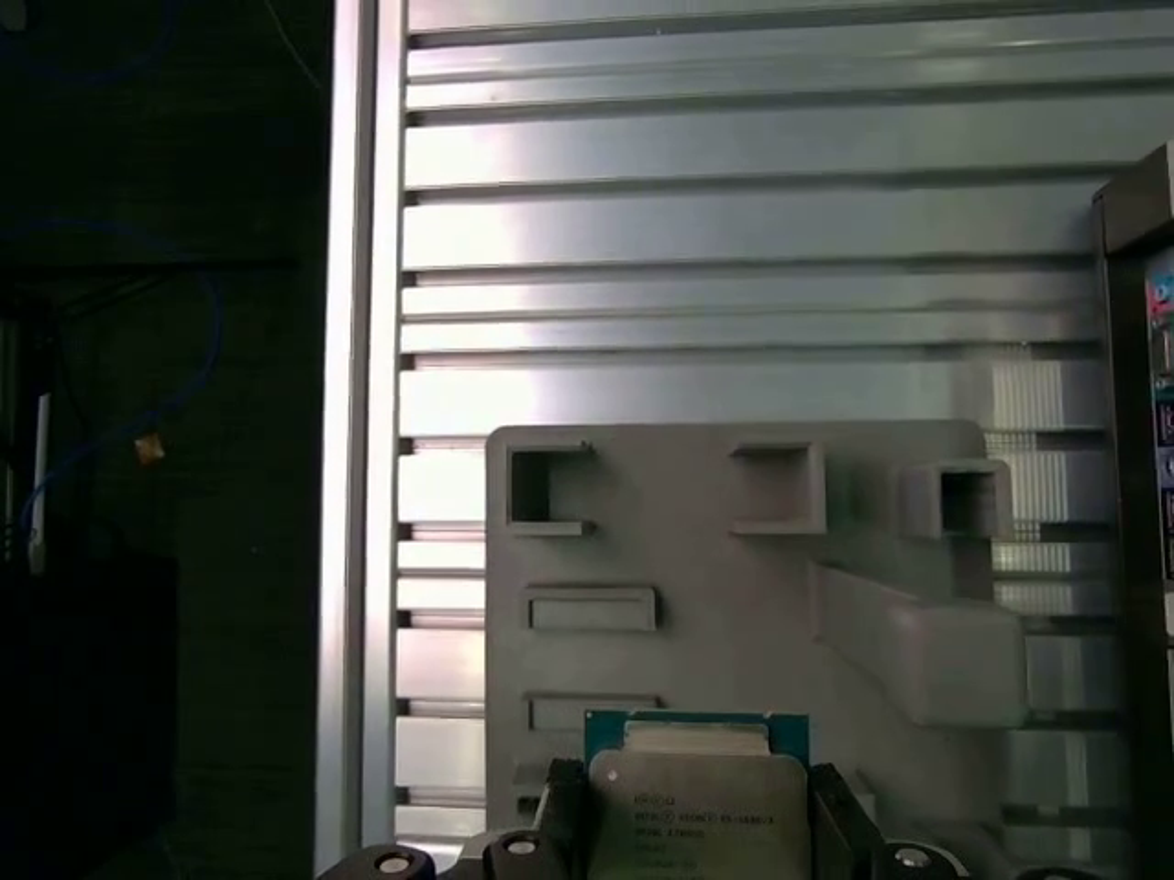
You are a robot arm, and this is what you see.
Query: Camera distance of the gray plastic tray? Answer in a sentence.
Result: That's 27.4 centimetres.
